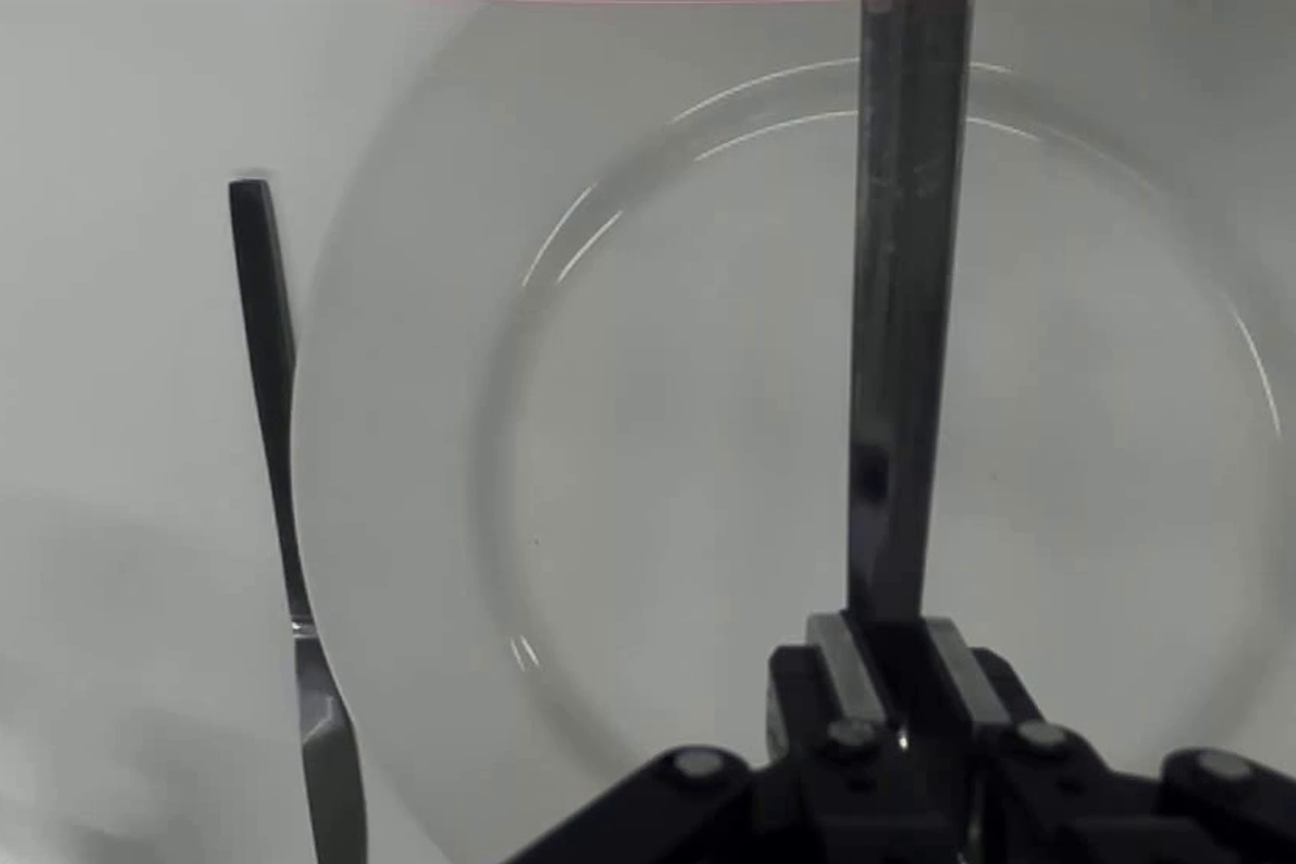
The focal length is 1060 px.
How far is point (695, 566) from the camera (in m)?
0.247
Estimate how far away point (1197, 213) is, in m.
0.202
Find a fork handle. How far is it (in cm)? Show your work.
Pixel: (906, 280)
Opposite edges: (854, 307), (948, 314)
Size in the image = sqrt((948 - 854)^2 + (314 - 307)^2) = 94 px
Physical size: about 1.4 cm
Distance from the camera = focal length * physical size / size in the image = 1060 * 1.4 / 94 = 15.8 cm
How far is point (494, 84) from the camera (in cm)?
22.0
